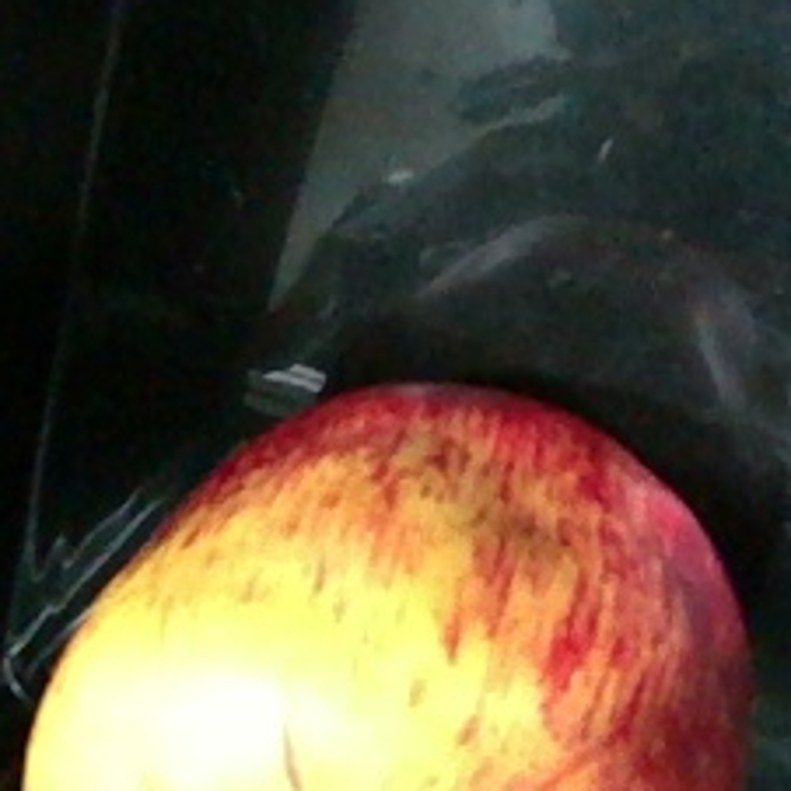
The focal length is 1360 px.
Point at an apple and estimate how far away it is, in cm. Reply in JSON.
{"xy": [383, 775], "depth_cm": 10.9}
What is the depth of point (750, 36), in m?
0.15
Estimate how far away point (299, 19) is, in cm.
15.8
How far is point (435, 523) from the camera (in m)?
0.12
